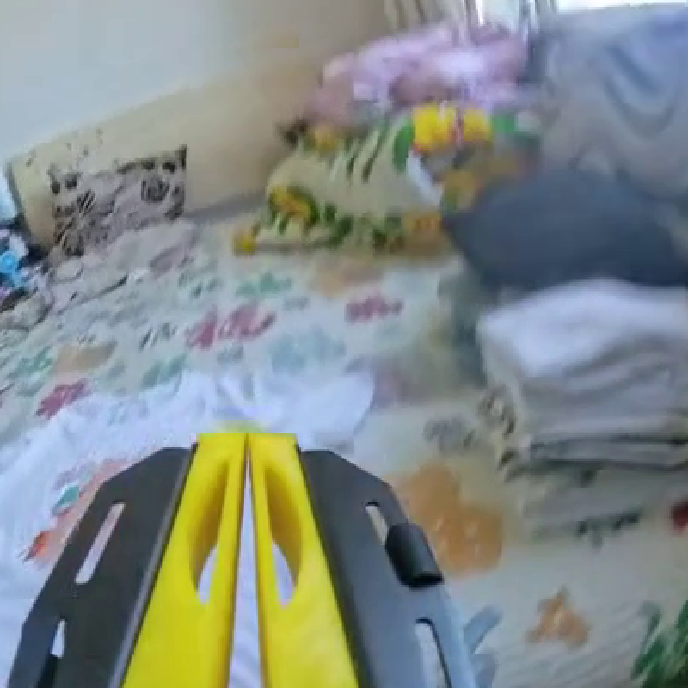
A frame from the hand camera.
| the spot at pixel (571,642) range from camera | 33.5cm. |
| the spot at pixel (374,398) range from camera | 64.6cm. |
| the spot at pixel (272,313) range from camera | 94.9cm. |
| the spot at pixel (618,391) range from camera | 40.8cm. |
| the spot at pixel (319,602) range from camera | 6.9cm. |
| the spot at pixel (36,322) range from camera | 127.7cm. |
